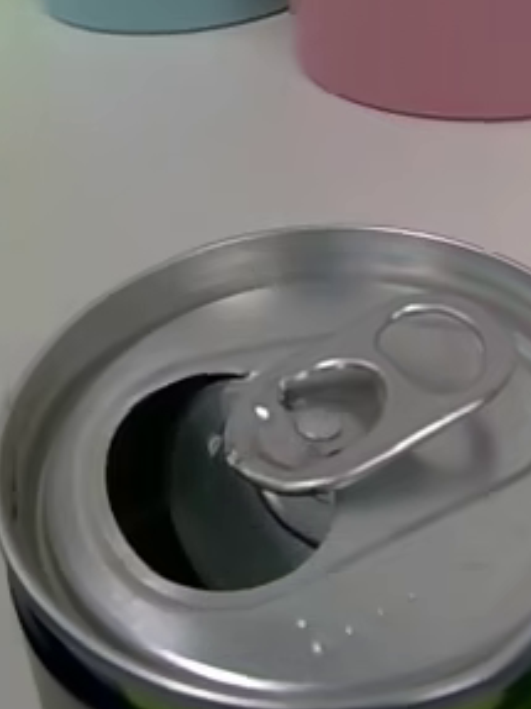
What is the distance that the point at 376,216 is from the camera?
291 mm

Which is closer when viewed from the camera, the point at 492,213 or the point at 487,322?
the point at 487,322

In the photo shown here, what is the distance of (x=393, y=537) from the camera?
0.07 m

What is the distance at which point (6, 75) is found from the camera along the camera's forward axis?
40.0 centimetres

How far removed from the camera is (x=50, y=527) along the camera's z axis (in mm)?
75

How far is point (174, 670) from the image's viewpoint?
0.211ft

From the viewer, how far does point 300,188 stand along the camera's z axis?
308 mm

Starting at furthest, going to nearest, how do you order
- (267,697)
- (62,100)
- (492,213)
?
1. (62,100)
2. (492,213)
3. (267,697)

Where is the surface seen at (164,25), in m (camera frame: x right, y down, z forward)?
(-0.045, -0.145, 0.417)

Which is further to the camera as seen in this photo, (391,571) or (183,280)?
(183,280)

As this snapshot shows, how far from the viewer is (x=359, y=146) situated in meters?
0.33

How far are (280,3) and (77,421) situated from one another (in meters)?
0.38

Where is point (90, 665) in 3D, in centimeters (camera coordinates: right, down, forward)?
(-1.2, 2.1, 6.7)

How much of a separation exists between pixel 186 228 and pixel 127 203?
2.7cm

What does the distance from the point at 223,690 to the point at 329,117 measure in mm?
303

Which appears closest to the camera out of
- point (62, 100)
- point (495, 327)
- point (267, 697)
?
point (267, 697)

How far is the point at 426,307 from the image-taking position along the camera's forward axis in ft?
0.29

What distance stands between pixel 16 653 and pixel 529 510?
0.14m

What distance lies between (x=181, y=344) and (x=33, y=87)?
1.077 feet

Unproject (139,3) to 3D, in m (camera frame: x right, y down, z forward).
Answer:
(-0.055, -0.153, 0.413)

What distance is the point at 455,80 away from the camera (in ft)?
1.06

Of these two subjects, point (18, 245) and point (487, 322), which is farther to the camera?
point (18, 245)
